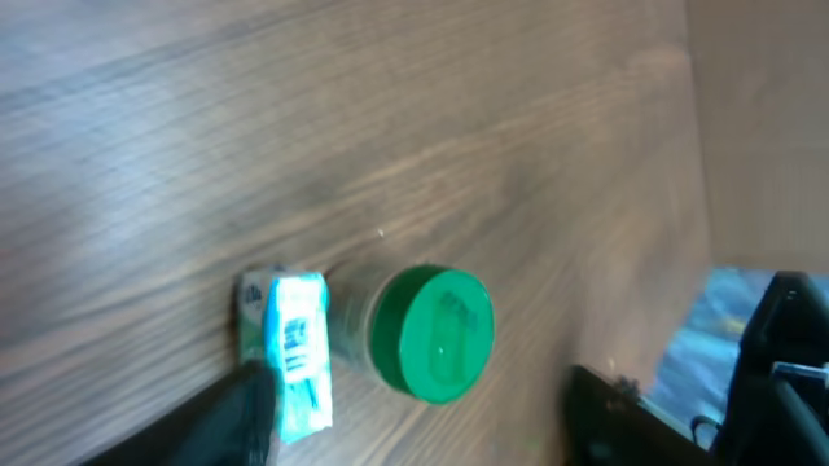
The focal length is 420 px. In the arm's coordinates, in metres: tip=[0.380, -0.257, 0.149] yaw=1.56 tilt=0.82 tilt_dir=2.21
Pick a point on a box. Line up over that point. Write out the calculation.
Box: at (297, 346)
Going straight down, the gripper lands at: (217, 299)
Error right in the picture ≈ 0.020 m
Error up in the picture ≈ -0.017 m
Picture right, in the arm's axes = (cos(yaw), sin(yaw)) = (cos(1.56), sin(1.56)) = (0.011, 1.000)
Picture up, in the arm's axes = (-sin(yaw), cos(yaw)) = (-1.000, 0.011)
Move = error right * picture right + error up * picture up = 0.020 * (0.011, 1.000) + (-0.017) * (-1.000, 0.011) = (0.017, 0.020) m
Target = tip + move = (0.380, -0.257) + (0.017, 0.020) = (0.397, -0.237) m
Distance to move = sqrt(0.017^2 + 0.020^2) = 0.026 m
Lined up to begin with (within 0.02 m)? 0.026 >= 0.02, so no
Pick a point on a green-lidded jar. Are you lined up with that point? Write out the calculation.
Green-lidded jar: at (431, 333)
Going straight down, the gripper lands at: (217, 299)
Error right in the picture ≈ 0.071 m
Error up in the picture ≈ -0.011 m
Picture right, in the arm's axes = (cos(yaw), sin(yaw)) = (cos(1.56), sin(1.56)) = (0.011, 1.000)
Picture up, in the arm's axes = (-sin(yaw), cos(yaw)) = (-1.000, 0.011)
Move = error right * picture right + error up * picture up = 0.071 * (0.011, 1.000) + (-0.011) * (-1.000, 0.011) = (0.012, 0.071) m
Target = tip + move = (0.380, -0.257) + (0.012, 0.071) = (0.392, -0.186) m
Distance to move = sqrt(0.012^2 + 0.071^2) = 0.072 m
Lined up (within 0.02 m)? 0.072 >= 0.02, so no
